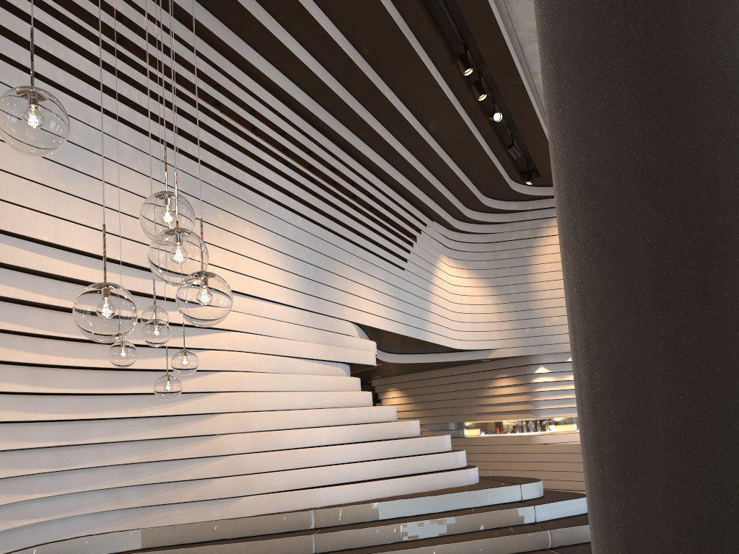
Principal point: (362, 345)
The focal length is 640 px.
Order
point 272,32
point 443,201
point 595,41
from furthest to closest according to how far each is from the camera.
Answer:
point 443,201, point 272,32, point 595,41

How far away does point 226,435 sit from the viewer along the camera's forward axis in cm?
545

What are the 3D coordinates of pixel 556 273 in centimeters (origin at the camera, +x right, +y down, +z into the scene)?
(384, -144, 1259)

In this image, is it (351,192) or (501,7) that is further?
(351,192)

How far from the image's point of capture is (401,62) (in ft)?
24.4

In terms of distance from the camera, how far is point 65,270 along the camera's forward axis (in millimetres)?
4093

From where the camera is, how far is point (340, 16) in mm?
6521

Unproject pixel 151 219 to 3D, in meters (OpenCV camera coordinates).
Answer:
(-0.64, -0.38, 1.92)

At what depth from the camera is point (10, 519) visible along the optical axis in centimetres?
437

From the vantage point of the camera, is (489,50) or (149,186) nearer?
(149,186)

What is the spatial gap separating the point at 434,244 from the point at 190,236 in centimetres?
1012

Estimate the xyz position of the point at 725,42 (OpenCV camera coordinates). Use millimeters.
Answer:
(340, -284, 595)

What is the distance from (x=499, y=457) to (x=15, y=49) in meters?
12.0

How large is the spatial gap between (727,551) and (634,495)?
0.31 feet

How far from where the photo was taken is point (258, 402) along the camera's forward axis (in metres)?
5.75

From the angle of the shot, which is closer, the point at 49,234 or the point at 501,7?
the point at 49,234

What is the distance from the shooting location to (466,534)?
5.86 m

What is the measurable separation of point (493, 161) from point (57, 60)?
777cm

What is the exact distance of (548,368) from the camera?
12.8m

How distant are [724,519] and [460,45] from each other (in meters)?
8.15

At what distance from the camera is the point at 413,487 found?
6248 millimetres

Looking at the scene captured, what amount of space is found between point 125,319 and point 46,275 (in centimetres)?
274

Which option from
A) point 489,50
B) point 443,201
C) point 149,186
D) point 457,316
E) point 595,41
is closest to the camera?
point 595,41
